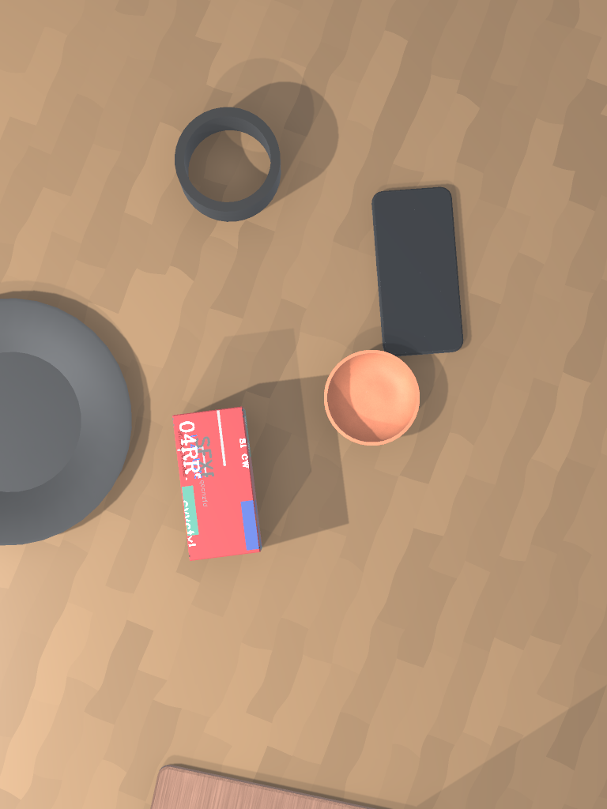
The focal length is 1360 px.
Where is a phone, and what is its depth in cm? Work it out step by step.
Pixel: (417, 271)
Endpoints: (410, 188), (423, 354)
Size in pixels = √((423 - 410)² + (354 - 188)²) = 167 px
Real size ≈ 15.1 cm
Distance = focal length · real size / size in pixels = 1360 · 15.1 / 167 = 123.0 cm
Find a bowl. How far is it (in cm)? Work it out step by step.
Pixel: (371, 397)
Endpoints: (324, 397), (419, 397)
Size in pixels = 419 - 324 = 95 px
Real size ≈ 8.4 cm
Distance = focal length · real size / size in pixels = 1360 · 8.4 / 95 = 120.3 cm
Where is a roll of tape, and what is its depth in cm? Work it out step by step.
Pixel: (212, 126)
Endpoints: (227, 107), (227, 221)
Size in pixels = 221 - 107 = 114 px
Real size ≈ 9.9 cm
Distance = focal length · real size / size in pixels = 1360 · 9.9 / 114 = 118.1 cm
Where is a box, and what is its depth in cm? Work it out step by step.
Pixel: (217, 483)
Endpoints: (208, 411), (226, 555)
Size in pixels = √((226 - 208)² + (555 - 411)²) = 145 px
Real size ≈ 12.3 cm
Distance = focal length · real size / size in pixels = 1360 · 12.3 / 145 = 115.4 cm
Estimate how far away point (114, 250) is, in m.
1.237
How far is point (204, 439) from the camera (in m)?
1.158
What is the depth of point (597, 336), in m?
1.236
